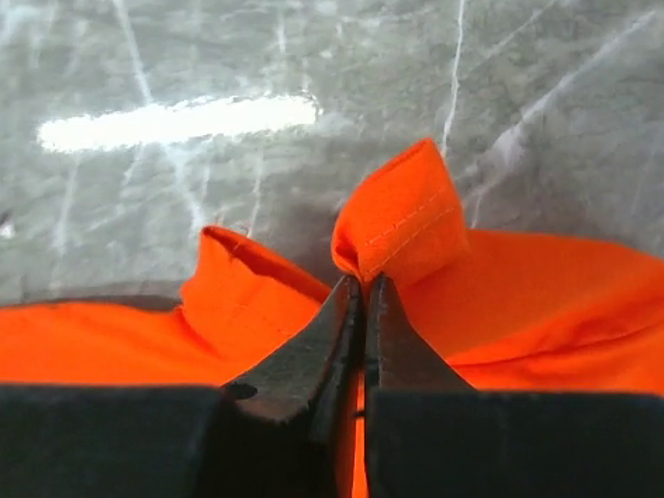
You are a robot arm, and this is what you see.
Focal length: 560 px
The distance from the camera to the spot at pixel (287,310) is 23 cm.
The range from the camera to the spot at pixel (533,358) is 25 cm.
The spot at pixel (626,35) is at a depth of 21 cm.
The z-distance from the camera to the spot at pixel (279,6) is 23 cm.
